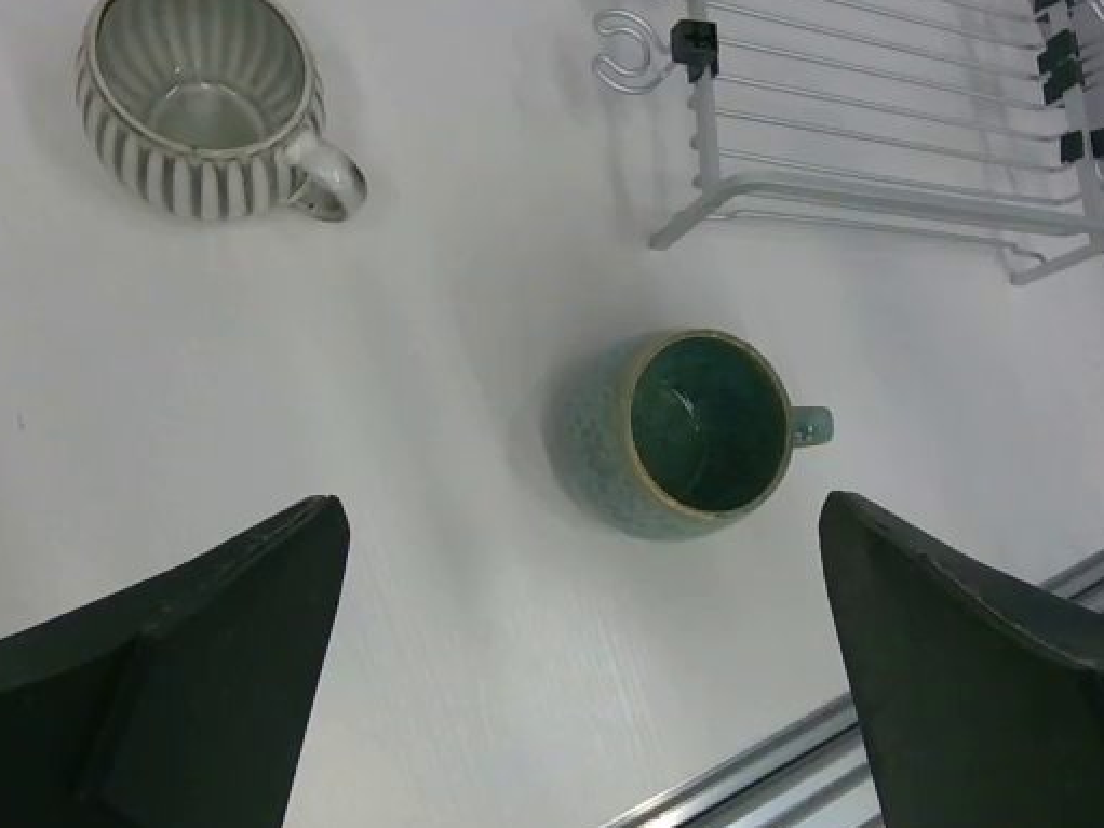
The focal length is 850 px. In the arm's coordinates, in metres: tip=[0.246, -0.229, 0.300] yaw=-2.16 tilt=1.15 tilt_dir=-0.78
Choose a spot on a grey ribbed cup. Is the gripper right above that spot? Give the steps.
Grey ribbed cup: pixel (202, 94)
Going straight down, the gripper lands at: (358, 579)
Offset right in the image ≈ -0.091 m
Offset up in the image ≈ 0.224 m
Image right, in the arm's axes = (cos(yaw), sin(yaw)) = (cos(-2.16), sin(-2.16)) = (-0.556, -0.831)
Image up, in the arm's axes = (-sin(yaw), cos(yaw)) = (0.831, -0.556)
Move = offset right * image right + offset up * image up = -0.091 * (-0.556, -0.831) + 0.224 * (0.831, -0.556) = (0.237, -0.049) m
New position = tip + move = (0.246, -0.229) + (0.237, -0.049) = (0.483, -0.278) m
Distance to move = sqrt(0.237^2 + (-0.049)^2) = 0.242 m
Lined up (within 0.02 m)? 0.242 >= 0.02, so no
